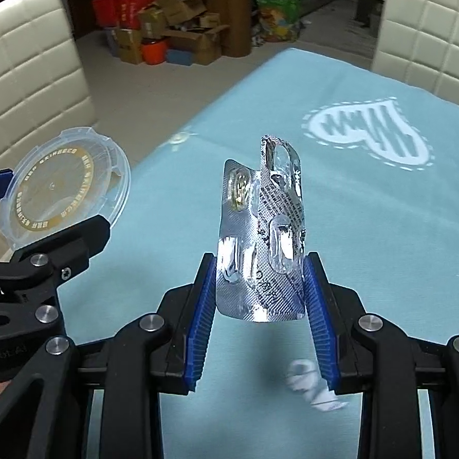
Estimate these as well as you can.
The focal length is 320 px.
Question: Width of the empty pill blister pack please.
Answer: 1.3 in

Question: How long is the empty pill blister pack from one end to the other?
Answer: 2.3 in

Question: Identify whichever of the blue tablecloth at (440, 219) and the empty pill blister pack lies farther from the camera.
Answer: the blue tablecloth

